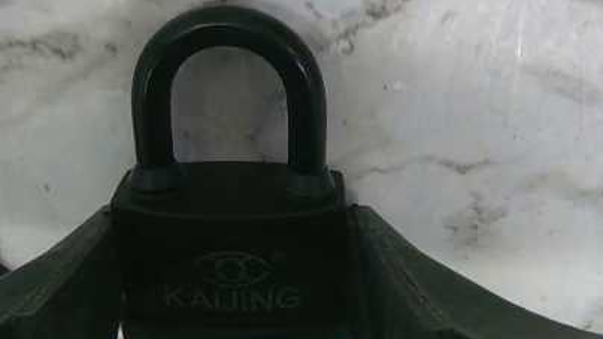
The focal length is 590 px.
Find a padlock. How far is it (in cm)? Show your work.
Pixel: (235, 245)
Opposite edges: (110, 206), (342, 183)
Span in pixels = sqrt((342 - 110)**2 + (206 - 183)**2) = 233 px
Physical span ~ 5.2 cm
Distance from the camera = focal length * physical span / span in pixels = 590 * 5.2 / 233 = 13.2 cm
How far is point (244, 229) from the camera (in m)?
0.123
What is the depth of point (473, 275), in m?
0.163
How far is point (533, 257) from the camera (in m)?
0.159
